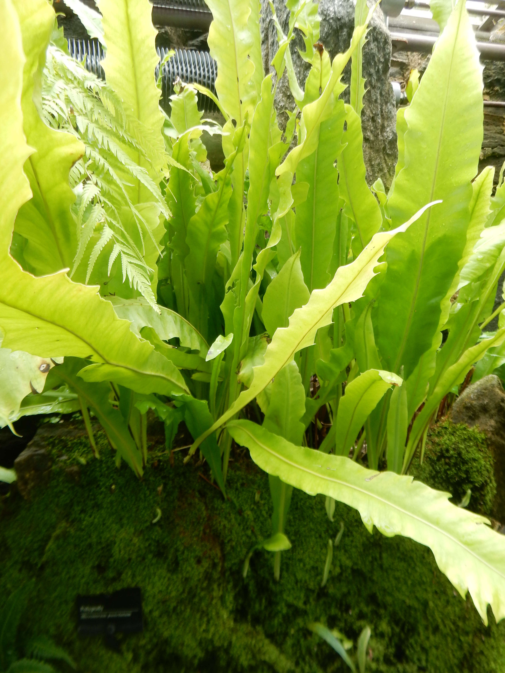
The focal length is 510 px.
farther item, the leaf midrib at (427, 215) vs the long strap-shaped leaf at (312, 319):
The leaf midrib.
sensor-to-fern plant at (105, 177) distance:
58.8 cm.
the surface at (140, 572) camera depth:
71.3 cm.
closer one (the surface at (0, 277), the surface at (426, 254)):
The surface at (0, 277).
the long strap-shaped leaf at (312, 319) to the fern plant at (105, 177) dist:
29.0 cm.
